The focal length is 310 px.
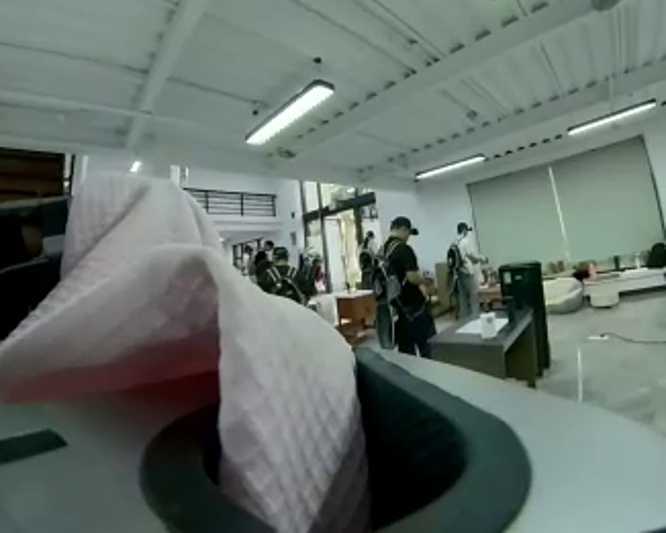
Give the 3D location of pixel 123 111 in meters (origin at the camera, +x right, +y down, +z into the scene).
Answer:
(-1.884, -1.283, 2.212)

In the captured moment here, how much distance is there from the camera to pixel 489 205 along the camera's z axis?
15.971 feet

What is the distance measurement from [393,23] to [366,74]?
690 mm

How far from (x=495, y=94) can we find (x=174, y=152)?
397.4cm

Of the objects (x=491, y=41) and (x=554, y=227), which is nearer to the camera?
(x=491, y=41)

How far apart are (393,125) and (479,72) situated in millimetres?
1379

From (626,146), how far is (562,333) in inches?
119.68

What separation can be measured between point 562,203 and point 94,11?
20.208 feet

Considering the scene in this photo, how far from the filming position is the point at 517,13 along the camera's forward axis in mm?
1586

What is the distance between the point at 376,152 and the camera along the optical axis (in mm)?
4407

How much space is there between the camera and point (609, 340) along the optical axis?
2797mm

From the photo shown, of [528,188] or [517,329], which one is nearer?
[517,329]

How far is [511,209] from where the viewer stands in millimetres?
4674

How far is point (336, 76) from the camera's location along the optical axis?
2.444 metres

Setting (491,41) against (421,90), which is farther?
(421,90)

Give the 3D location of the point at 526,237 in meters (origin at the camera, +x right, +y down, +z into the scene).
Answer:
(3.220, -0.369, 4.670)

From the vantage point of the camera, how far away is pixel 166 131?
324.1cm

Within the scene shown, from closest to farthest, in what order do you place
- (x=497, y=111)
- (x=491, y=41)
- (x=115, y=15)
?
(x=115, y=15)
(x=491, y=41)
(x=497, y=111)

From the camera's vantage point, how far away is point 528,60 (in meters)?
2.192

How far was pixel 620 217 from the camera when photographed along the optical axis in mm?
3701

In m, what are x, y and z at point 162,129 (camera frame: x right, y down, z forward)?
(-2.057, -1.543, 3.170)

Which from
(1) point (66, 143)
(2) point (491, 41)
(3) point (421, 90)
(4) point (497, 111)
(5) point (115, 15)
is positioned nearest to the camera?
(5) point (115, 15)

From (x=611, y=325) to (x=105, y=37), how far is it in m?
5.903
